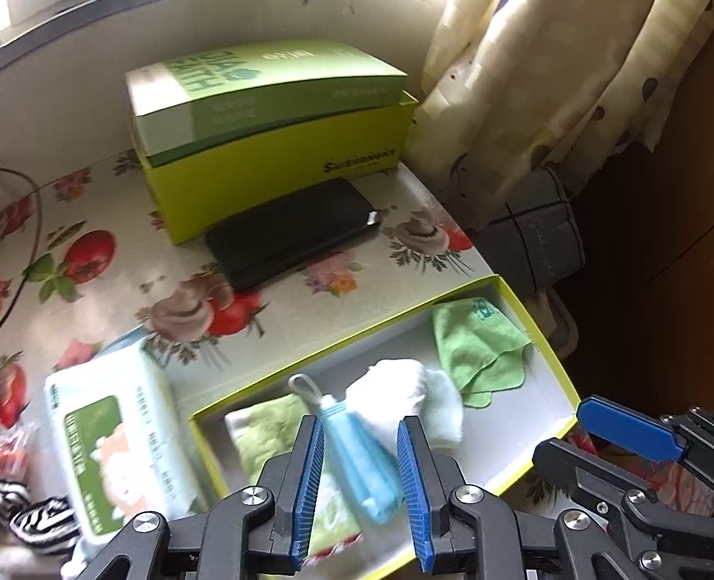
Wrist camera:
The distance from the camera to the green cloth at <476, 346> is 287 mm.
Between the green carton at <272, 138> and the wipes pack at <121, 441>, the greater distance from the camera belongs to the green carton.
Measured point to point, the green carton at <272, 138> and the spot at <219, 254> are 113 mm apart.
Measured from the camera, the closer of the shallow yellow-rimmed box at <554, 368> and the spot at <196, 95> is the spot at <196, 95>.
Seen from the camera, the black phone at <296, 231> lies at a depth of 330 mm.
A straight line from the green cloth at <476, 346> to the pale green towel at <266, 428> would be 181 mm long.
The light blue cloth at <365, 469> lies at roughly 203 mm from the camera.
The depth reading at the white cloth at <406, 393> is 219 mm.
